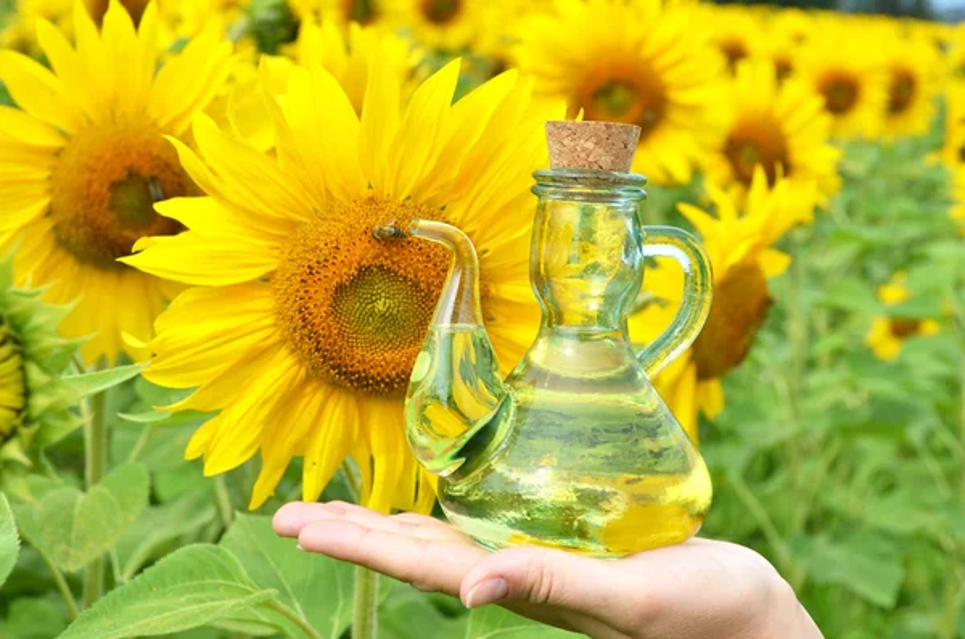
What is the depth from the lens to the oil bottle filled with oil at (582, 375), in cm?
78.1
